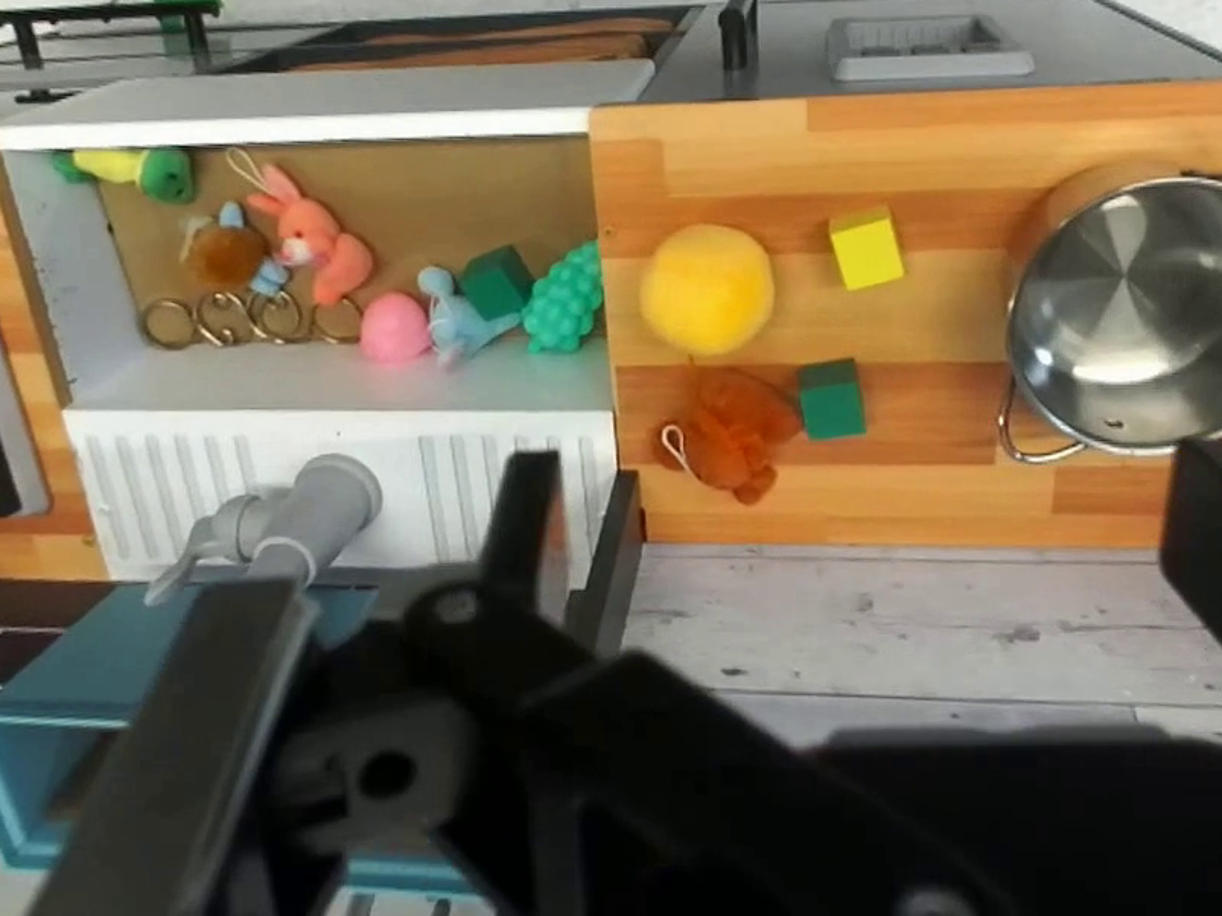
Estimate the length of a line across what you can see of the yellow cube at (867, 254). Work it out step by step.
True span ≈ 3.5 cm
Endpoints: (857, 211), (875, 283)
Span in pixels = √((875 - 857)² + (283 - 211)²) = 74 px
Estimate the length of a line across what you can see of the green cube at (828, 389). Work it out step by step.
True span ≈ 3.8 cm
Endpoints: (825, 363), (836, 437)
Span in pixels = √((836 - 825)² + (437 - 363)²) = 75 px
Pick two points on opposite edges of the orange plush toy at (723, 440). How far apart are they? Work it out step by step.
True span ≈ 6.2 cm
Endpoints: (702, 481), (756, 377)
Span in pixels = √((756 - 702)² + (481 - 377)²) = 117 px
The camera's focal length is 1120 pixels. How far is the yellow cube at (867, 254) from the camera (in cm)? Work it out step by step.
Depth = focal length × true span / span in pixels = 1120 × 3.5 / 74 = 53.0 cm
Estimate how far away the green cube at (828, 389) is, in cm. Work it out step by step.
Depth = focal length × true span / span in pixels = 1120 × 3.8 / 75 = 56.7 cm
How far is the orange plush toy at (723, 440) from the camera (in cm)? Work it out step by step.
Depth = focal length × true span / span in pixels = 1120 × 6.2 / 117 = 59.4 cm
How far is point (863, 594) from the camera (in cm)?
59.2
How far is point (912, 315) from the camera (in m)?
0.567
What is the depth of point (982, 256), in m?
0.550
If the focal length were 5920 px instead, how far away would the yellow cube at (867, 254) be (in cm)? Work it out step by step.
Depth = focal length × true span / span in pixels = 5920 × 3.5 / 74 = 280.0 cm
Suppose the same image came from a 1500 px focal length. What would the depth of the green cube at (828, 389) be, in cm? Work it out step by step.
Depth = focal length × true span / span in pixels = 1500 × 3.8 / 75 = 76.0 cm
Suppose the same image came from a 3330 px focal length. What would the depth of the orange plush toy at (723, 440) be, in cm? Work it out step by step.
Depth = focal length × true span / span in pixels = 3330 × 6.2 / 117 = 176.5 cm
